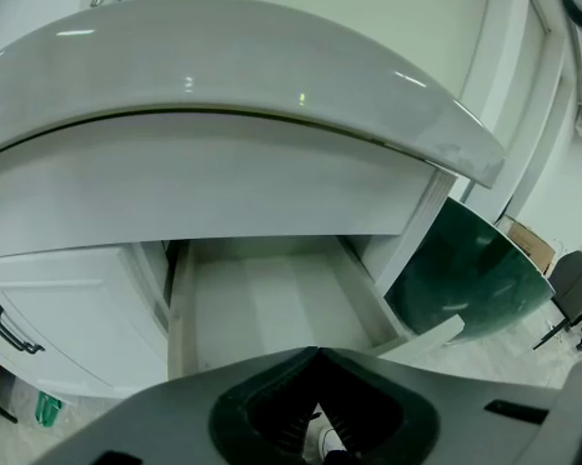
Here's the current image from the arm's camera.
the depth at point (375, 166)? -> 15.1 cm
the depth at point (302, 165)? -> 13.7 cm
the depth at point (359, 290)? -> 26.7 cm
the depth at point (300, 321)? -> 24.7 cm
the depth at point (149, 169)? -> 10.6 cm
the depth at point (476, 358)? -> 67.2 cm
